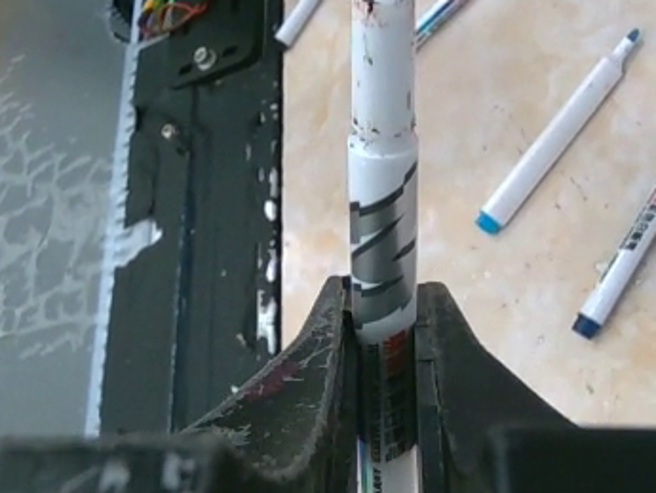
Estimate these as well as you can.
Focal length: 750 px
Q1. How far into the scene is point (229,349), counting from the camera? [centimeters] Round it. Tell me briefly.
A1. From the viewpoint of this photo, point (229,349) is 40 centimeters away.

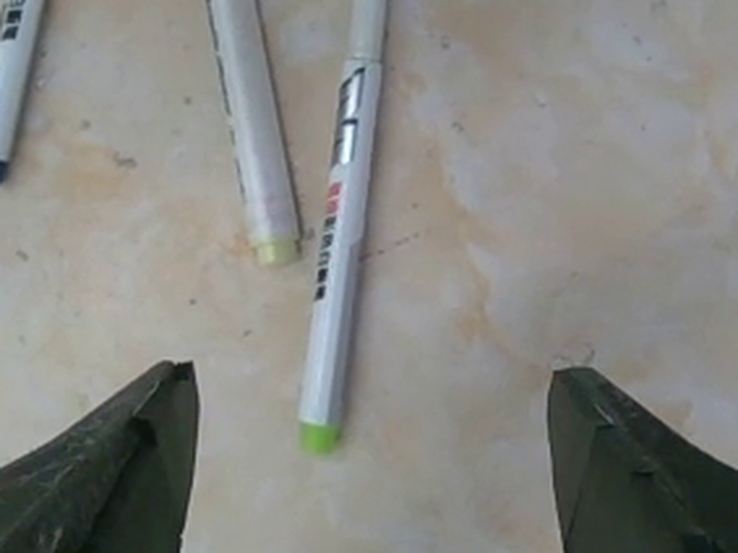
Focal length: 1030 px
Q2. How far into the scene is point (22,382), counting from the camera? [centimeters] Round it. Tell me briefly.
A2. From the viewpoint of this photo, point (22,382) is 28 centimeters away.

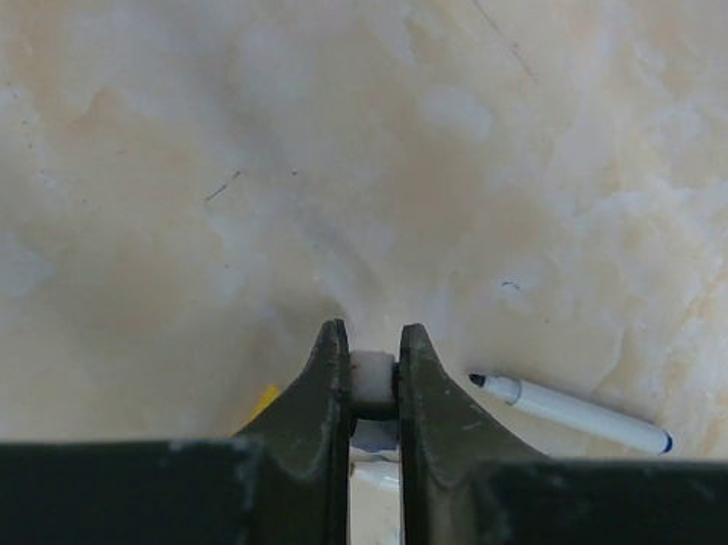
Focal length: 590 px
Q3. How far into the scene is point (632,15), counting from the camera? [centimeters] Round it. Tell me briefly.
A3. From the viewpoint of this photo, point (632,15) is 20 centimeters away.

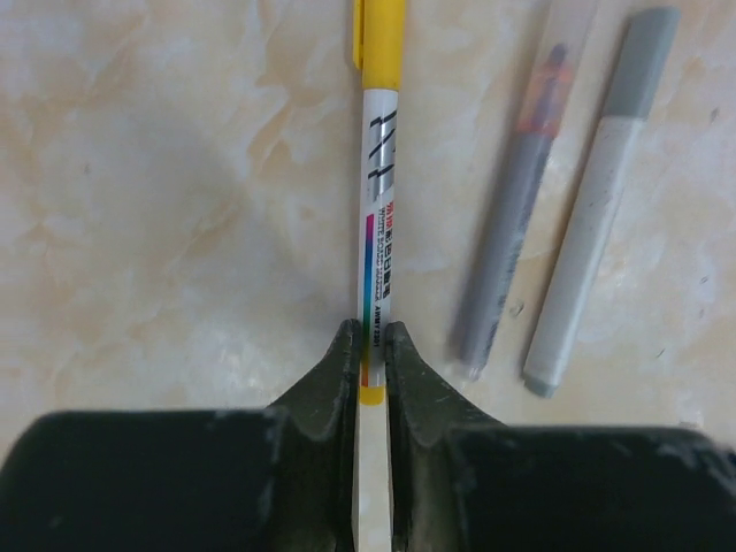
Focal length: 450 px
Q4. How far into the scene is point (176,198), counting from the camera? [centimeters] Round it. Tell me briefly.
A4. From the viewpoint of this photo, point (176,198) is 14 centimeters away.

